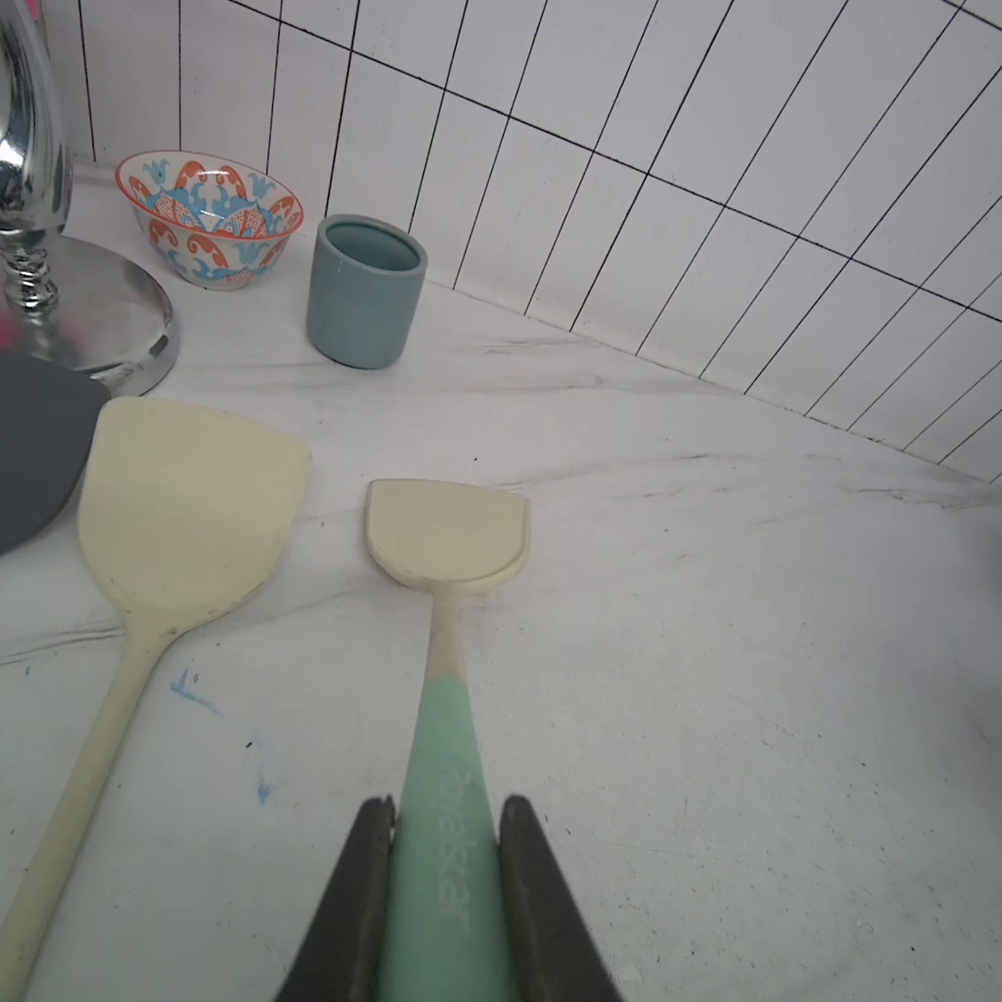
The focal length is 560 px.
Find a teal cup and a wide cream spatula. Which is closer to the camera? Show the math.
Teal cup: pixel (366, 280), depth ≈ 34.5 cm
Wide cream spatula: pixel (194, 478), depth ≈ 24.9 cm
Comparison: 24.9 < 34.5
Closer to the camera: wide cream spatula
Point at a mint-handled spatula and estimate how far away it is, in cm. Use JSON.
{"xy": [444, 533], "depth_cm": 30.3}
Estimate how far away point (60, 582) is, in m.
0.236
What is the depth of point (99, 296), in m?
0.329
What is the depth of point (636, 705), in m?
0.290
